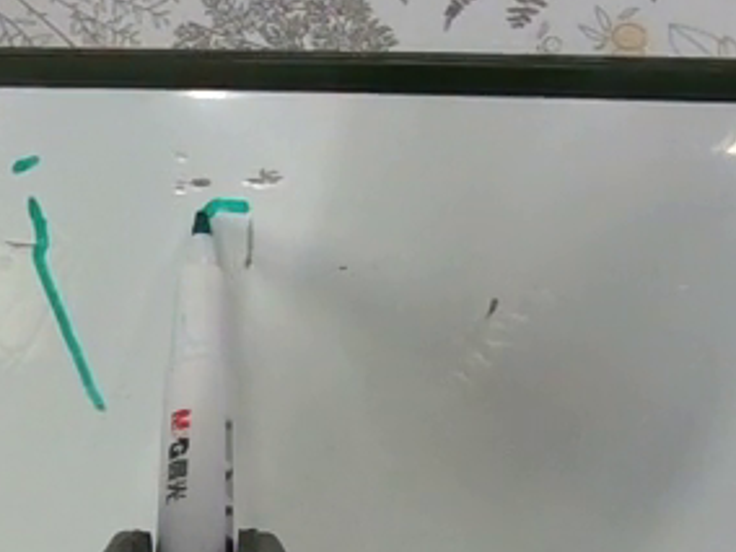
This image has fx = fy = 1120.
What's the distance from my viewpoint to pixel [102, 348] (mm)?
198 mm.
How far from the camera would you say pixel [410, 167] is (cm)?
18.7 cm.
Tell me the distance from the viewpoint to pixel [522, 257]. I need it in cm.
19.1 cm.
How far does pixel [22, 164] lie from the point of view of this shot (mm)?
189 mm.
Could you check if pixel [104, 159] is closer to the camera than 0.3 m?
Yes.
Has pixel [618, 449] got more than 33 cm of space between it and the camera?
No.
